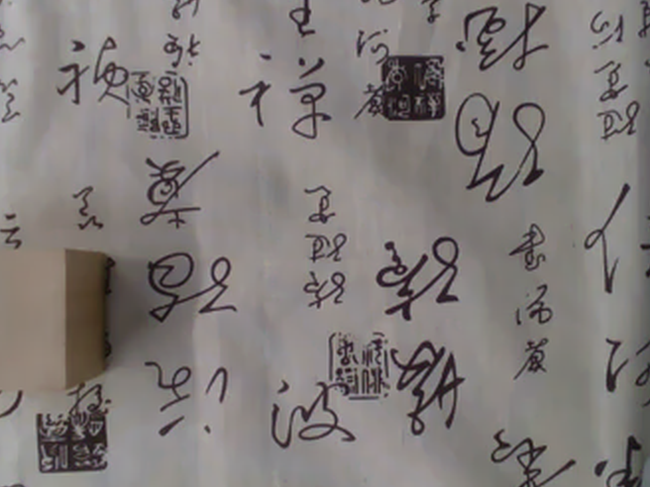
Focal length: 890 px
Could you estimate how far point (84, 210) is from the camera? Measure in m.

0.423

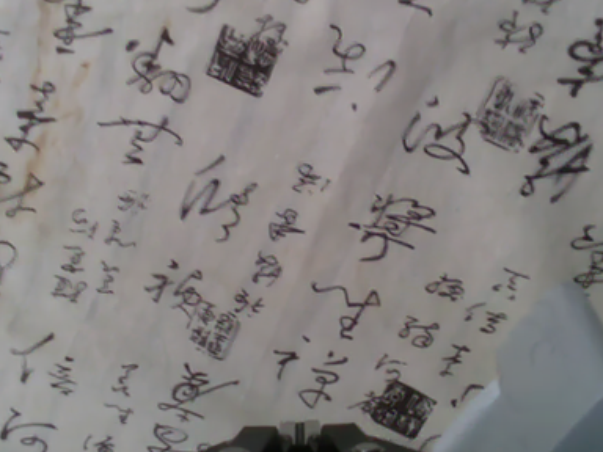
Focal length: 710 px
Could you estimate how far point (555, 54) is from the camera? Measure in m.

0.344

